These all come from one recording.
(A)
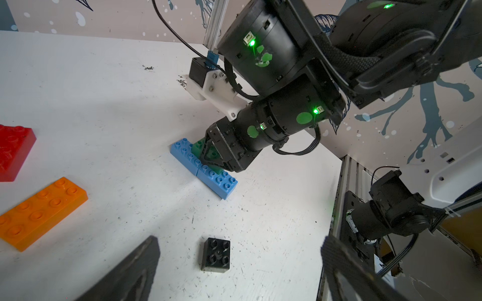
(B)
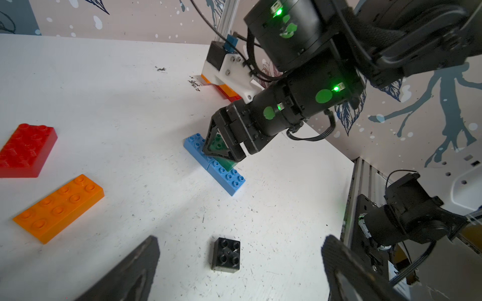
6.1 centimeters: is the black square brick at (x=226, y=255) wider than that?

no

